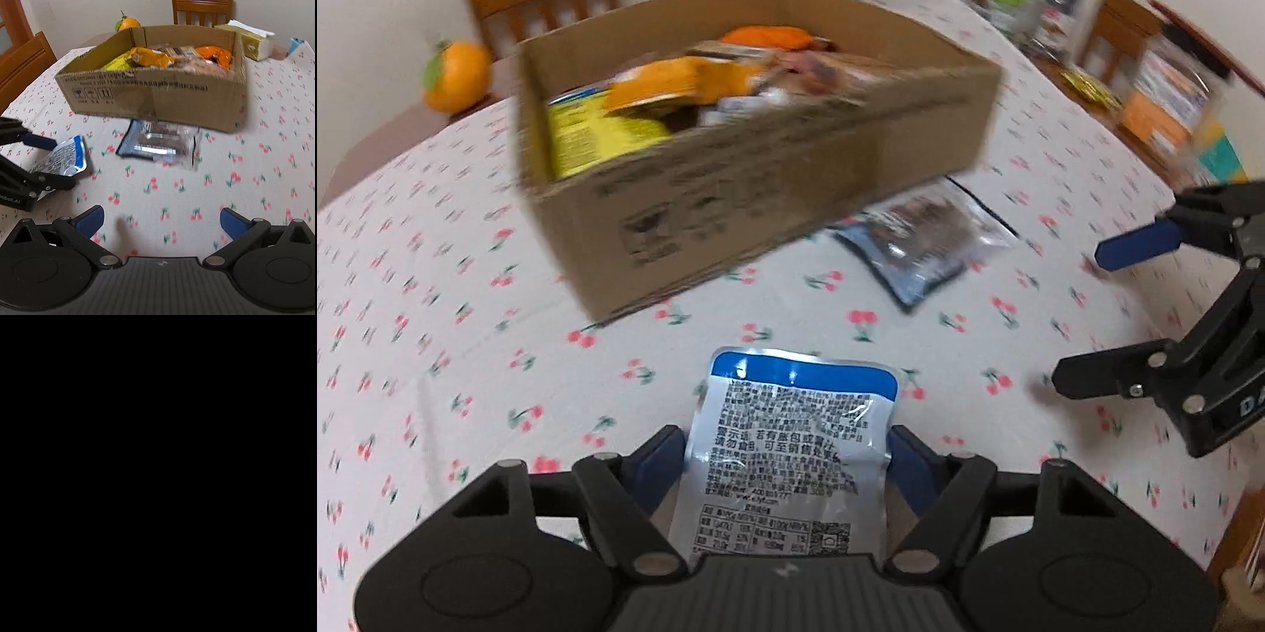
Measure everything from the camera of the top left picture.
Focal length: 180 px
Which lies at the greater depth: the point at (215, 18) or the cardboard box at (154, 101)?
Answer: the point at (215, 18)
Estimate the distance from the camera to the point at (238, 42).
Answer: 9.9 inches
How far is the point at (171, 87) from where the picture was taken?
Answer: 7.2 inches
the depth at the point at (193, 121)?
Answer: 8.4 inches
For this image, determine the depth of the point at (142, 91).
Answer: 7.8 inches
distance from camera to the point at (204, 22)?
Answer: 35.5 inches
